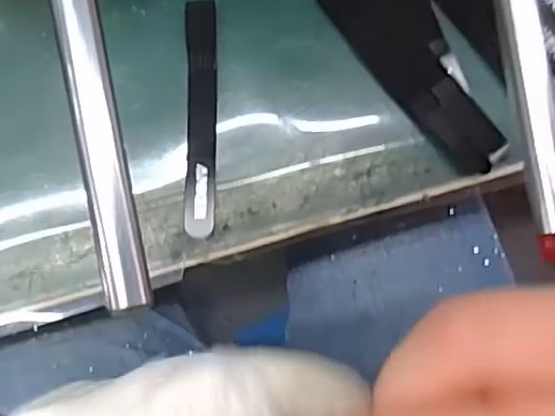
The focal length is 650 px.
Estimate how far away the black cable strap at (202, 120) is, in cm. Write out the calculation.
Endpoints: (201, 0), (199, 239)
True span ~ 9.9 cm
Span in pixels = sqrt((201 - 199)**2 + (239 - 0)**2) = 239 px
Depth = focal length * true span / span in pixels = 650 * 9.9 / 239 = 26.9 cm
